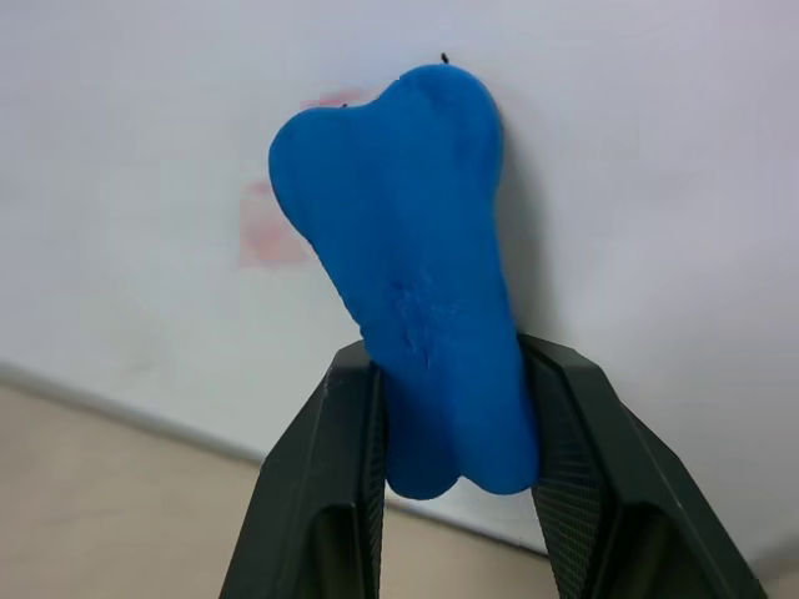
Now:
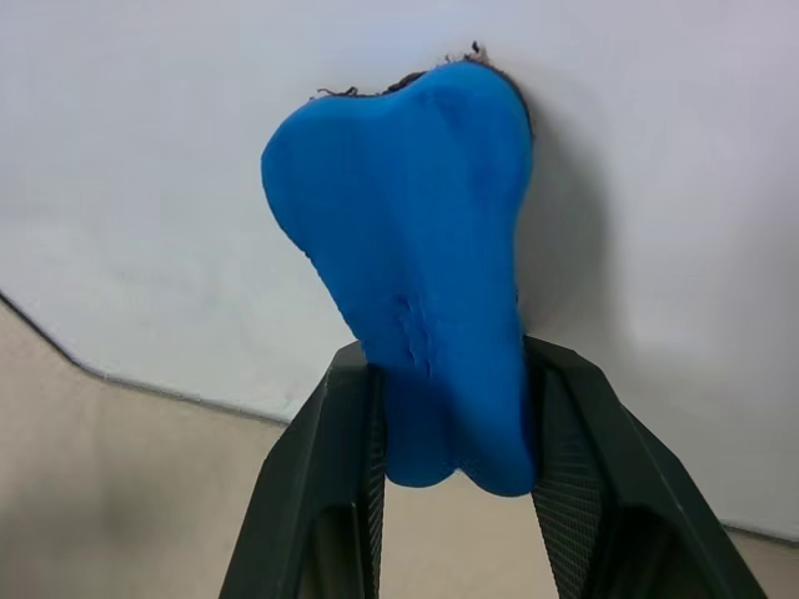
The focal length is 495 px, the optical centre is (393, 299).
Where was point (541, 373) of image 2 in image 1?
on the gripper
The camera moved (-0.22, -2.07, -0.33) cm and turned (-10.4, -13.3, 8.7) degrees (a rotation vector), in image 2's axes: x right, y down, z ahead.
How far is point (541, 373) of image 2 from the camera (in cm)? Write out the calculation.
Same point in image 1: it moves with the camera, so can't triangulate
Estimated depth ≈ 8.0 cm
